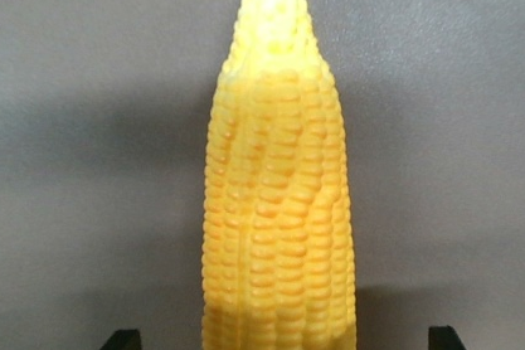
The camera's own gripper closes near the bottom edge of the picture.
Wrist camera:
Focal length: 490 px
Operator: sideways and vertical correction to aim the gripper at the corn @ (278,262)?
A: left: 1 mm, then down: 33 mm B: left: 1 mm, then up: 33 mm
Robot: B
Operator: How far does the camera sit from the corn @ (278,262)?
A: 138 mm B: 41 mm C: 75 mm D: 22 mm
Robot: A
